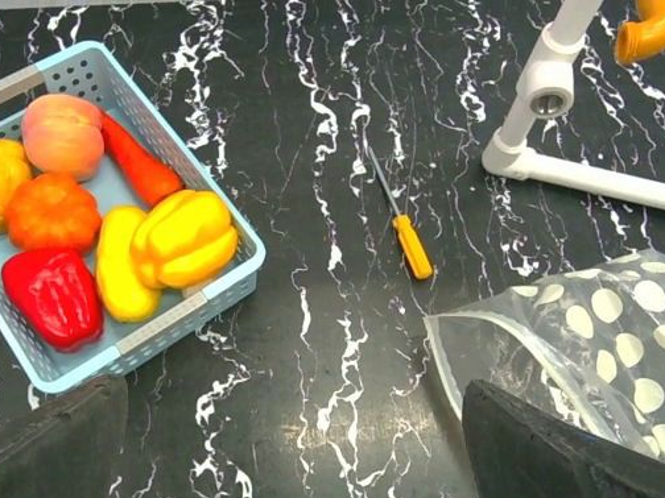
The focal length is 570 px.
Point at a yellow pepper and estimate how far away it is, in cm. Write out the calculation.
Position in the image: (185, 240)
Edges: (132, 256), (231, 223)
Size in pixels = √((231 - 132)² + (256 - 223)²) = 104 px
Physical size ≈ 8.4 cm
Distance from the camera = focal length × physical size / size in pixels = 570 × 8.4 / 104 = 46.0 cm
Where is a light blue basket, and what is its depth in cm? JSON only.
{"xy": [79, 71], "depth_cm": 56.0}
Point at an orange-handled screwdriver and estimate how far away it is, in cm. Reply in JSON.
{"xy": [407, 233], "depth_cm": 56.0}
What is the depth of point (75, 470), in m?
0.117
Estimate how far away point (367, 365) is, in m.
0.528
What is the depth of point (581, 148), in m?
0.625
